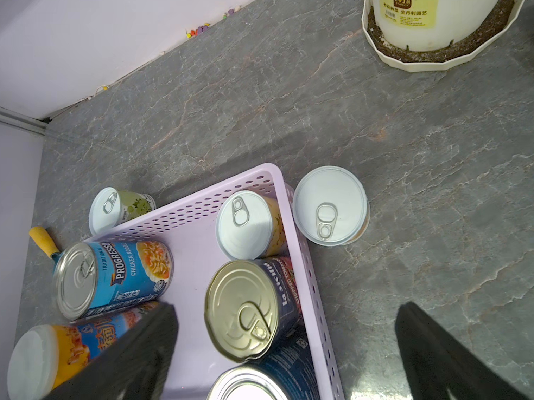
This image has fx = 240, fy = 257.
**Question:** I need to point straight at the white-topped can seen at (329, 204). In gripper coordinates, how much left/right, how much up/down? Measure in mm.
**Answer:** 45 mm right, 35 mm down.

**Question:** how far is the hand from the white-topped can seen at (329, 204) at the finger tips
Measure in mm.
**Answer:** About 153 mm.

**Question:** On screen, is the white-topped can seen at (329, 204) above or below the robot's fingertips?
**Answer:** Above.

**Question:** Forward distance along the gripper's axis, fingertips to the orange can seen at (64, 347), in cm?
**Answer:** About 8.3 cm.

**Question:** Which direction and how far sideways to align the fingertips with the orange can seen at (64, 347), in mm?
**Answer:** 225 mm left.

